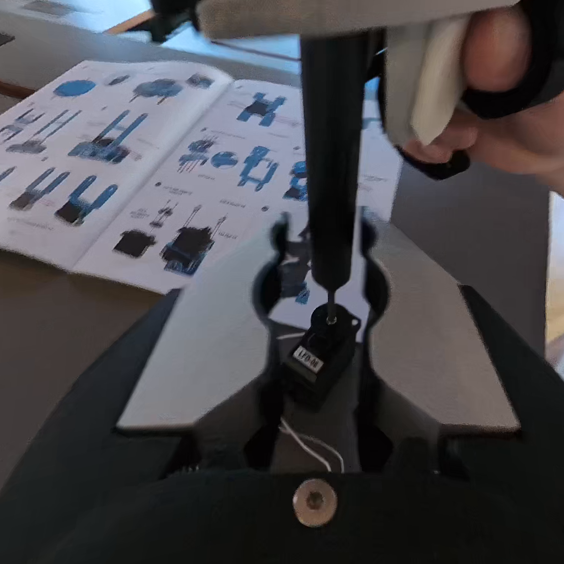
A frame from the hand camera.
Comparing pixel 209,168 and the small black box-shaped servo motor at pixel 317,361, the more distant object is pixel 209,168.
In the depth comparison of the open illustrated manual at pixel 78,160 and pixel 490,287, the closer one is pixel 490,287.
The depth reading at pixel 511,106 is 9 centimeters.
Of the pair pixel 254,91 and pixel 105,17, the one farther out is pixel 105,17.
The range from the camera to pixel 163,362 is 8 centimeters.
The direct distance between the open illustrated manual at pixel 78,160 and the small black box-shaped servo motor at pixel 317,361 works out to 29 centimeters.
